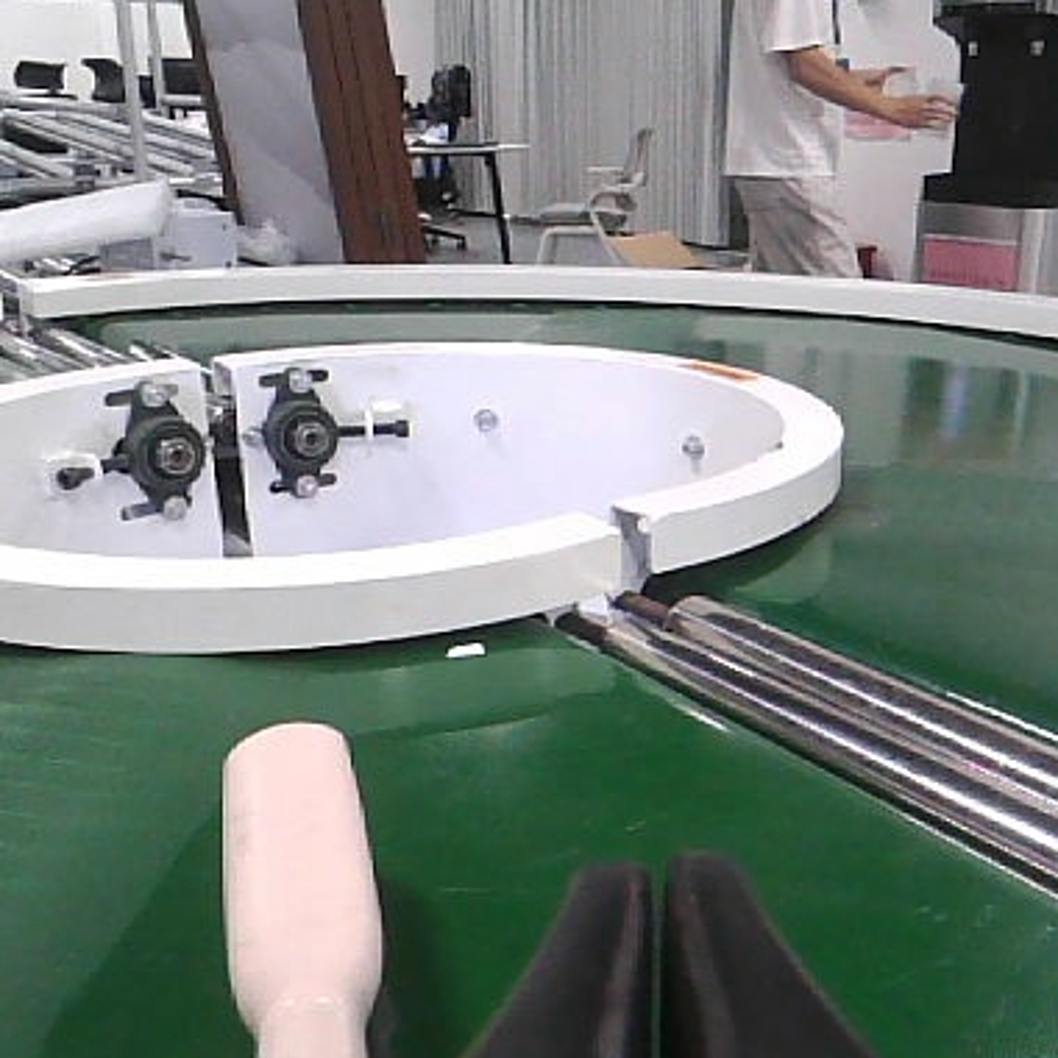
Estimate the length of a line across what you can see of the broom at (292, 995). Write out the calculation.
True span ≈ 3.4 cm
Edge pixels: (234, 997), (379, 993)
Span in pixels = √((379 - 234)² + (997 - 993)²) = 145 px
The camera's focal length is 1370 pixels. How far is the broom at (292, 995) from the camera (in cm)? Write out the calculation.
Distance = focal length × true span / span in pixels = 1370 × 3.4 / 145 = 32.1 cm
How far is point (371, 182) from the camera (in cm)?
204.6
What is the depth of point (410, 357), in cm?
116.2
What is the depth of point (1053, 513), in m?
0.87
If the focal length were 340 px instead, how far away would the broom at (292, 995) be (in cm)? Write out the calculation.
Distance = focal length × true span / span in pixels = 340 × 3.4 / 145 = 8.0 cm
